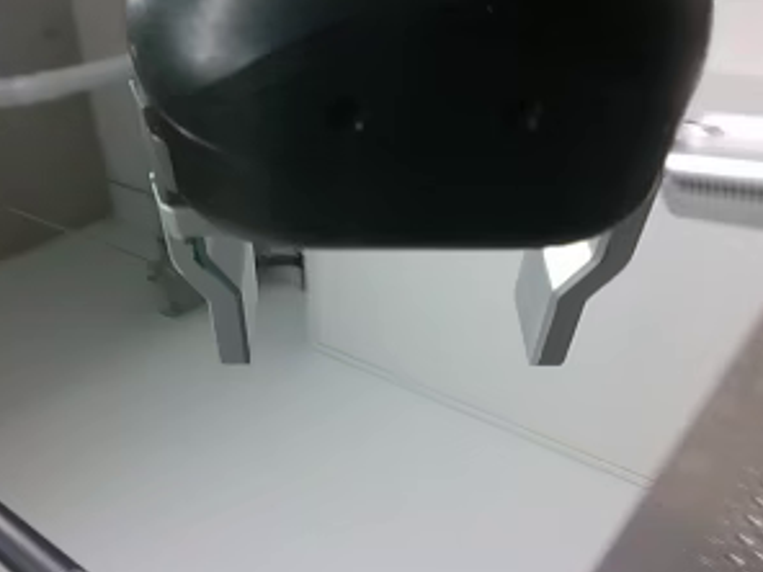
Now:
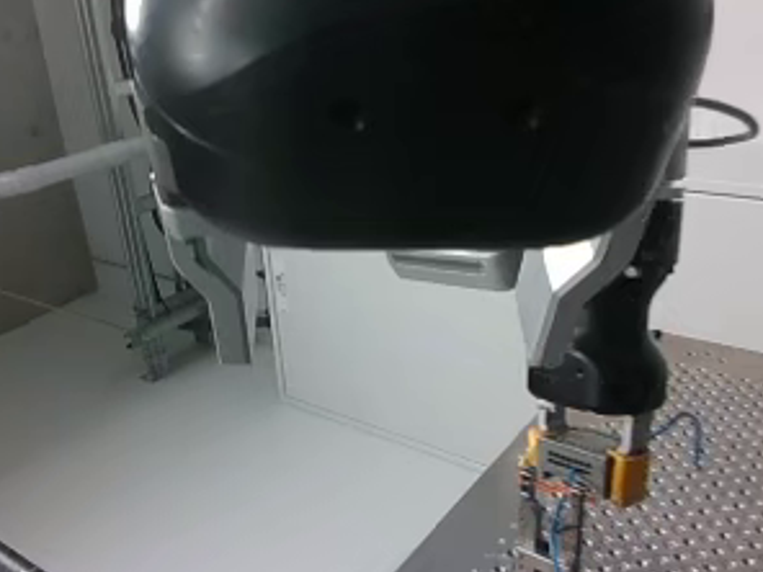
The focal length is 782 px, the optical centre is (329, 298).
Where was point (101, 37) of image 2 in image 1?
out of view
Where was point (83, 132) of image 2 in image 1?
[102, 39]
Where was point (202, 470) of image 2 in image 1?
[228, 414]
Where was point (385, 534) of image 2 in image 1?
[427, 496]
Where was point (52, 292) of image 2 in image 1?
[67, 214]
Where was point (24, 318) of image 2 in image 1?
[36, 240]
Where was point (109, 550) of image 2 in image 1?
[129, 496]
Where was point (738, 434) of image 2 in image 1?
out of view
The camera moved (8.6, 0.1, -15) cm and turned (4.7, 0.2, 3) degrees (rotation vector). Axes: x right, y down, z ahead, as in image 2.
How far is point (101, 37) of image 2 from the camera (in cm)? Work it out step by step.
Match in image 1: out of view, so can't triangulate
Depth ≈ 193.1 cm
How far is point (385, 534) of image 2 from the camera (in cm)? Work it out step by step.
Match in image 1: (427, 496)
Lens distortion: small
Without the rotation = (427, 496) rotated by (-4.7, -0.2, -3) degrees = (439, 560)
Shift in x = 439 - 385 = 54 px
Pixels from centre = 439 - 329 = 110 px
Depth = (focal length * move right - pixels from centre * move ahead) / shift = (782 * 8.6 - 110 * (-15)) / 54 = (6725.2 - (-1650)) / 54 = 8375.2 / 54 = 155.1 cm
